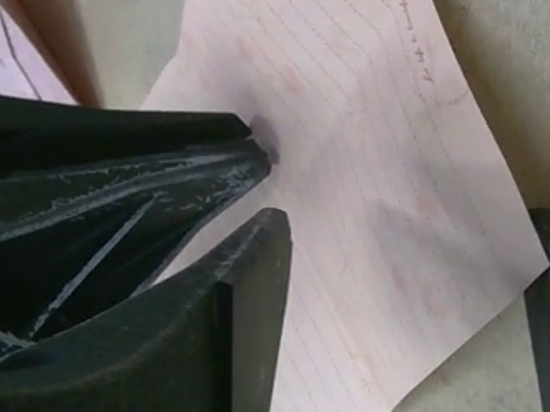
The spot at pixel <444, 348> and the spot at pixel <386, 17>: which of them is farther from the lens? I think the spot at pixel <444, 348>.
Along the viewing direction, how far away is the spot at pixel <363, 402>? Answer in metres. I'd estimate 0.237 metres.
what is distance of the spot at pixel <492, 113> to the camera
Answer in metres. Approximately 0.146 metres.
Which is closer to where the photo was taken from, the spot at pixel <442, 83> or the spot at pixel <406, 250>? The spot at pixel <442, 83>, it seems.
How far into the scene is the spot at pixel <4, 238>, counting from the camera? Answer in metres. Somewhere near 0.178 metres.
